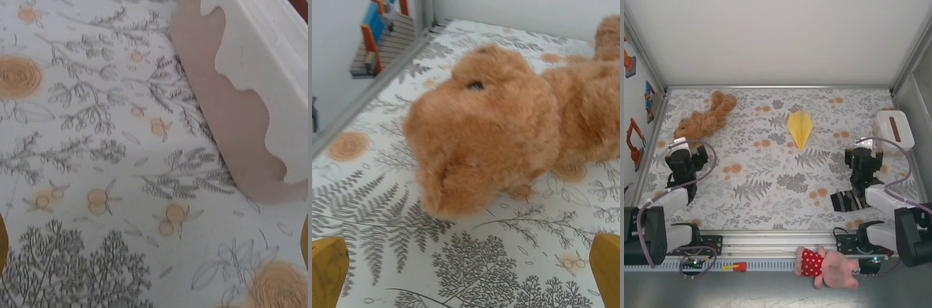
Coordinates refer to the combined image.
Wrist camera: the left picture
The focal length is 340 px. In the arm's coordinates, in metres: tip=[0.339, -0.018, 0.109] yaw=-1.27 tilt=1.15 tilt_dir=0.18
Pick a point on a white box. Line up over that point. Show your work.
White box: at (305, 65)
Going straight down, the gripper lands at: (105, 292)
Error right in the image ≈ 0.091 m
Error up in the image ≈ 0.102 m
Image right, in the arm's axes = (cos(yaw), sin(yaw)) = (cos(-1.27), sin(-1.27)) = (0.296, -0.955)
Image up, in the arm's axes = (-sin(yaw), cos(yaw)) = (0.955, 0.296)
Move = error right × image right + error up × image up = 0.091 × (0.296, -0.955) + 0.102 × (0.955, 0.296) = (0.124, -0.057) m
Goal = tip + move = (0.339, -0.018) + (0.124, -0.057) = (0.463, -0.075) m
Length of the move = √(0.124² + (-0.057)²) = 0.136 m
Lined up before moving (within 0.02 m)? 0.136 ≥ 0.02, so no
